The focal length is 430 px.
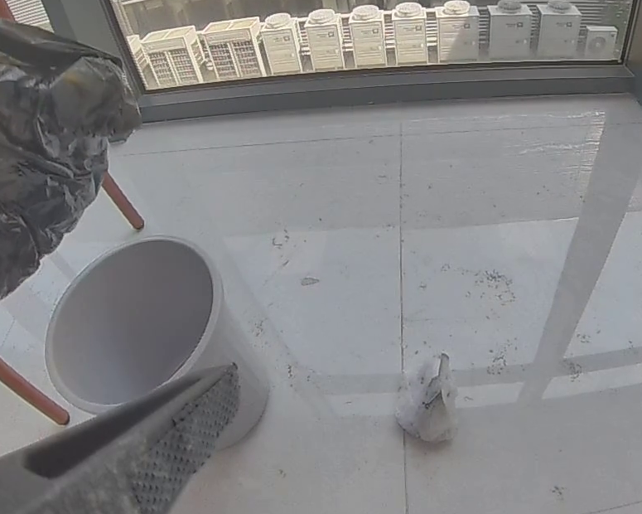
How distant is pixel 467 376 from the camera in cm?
60.4

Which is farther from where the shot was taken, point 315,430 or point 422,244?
point 422,244

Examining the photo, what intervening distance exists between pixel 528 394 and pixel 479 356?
0.301 feet

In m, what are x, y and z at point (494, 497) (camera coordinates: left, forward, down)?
(-0.200, 0.498, 0.316)

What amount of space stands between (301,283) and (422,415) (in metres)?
0.33

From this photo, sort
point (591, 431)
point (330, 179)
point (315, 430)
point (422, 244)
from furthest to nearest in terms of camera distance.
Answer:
point (330, 179) → point (422, 244) → point (315, 430) → point (591, 431)

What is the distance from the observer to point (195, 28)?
1068 mm

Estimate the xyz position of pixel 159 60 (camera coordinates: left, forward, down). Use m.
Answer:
(0.491, 1.167, -0.535)

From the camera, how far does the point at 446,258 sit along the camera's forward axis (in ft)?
2.41

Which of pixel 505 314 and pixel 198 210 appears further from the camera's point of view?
pixel 198 210

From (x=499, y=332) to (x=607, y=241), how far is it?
27.1 cm

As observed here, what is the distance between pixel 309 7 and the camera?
0.97 metres

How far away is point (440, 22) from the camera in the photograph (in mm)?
927

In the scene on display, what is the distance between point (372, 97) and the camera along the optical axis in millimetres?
1055

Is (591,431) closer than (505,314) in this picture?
Yes

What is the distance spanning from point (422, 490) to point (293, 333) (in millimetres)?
310

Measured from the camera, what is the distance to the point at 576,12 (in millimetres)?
816

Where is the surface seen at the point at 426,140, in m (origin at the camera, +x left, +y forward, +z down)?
(-0.234, 0.935, -0.263)

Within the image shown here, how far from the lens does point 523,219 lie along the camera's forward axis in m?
0.74

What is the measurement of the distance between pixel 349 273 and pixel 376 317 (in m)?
0.10

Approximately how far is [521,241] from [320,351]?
393 mm

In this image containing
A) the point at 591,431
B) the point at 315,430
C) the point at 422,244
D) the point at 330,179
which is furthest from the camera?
the point at 330,179

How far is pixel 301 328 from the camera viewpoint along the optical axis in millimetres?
724
